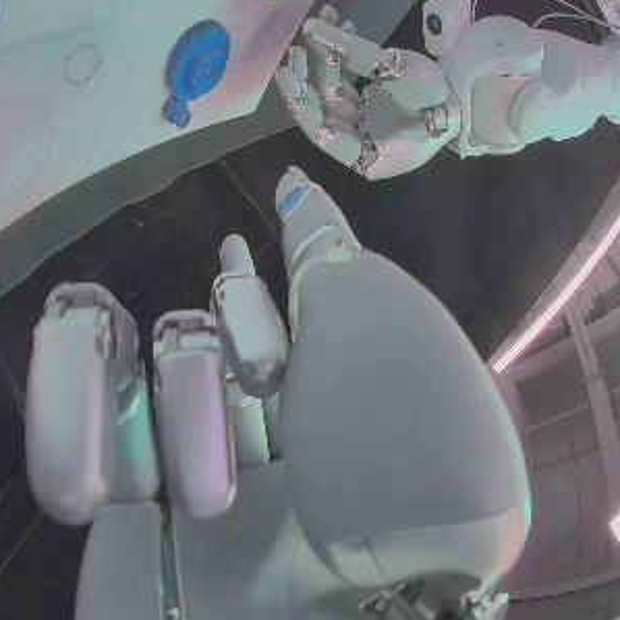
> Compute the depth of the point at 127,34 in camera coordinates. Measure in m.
0.121
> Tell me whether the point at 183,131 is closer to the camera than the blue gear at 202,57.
no
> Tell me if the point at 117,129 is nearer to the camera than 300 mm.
yes
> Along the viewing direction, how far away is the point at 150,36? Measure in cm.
13.7
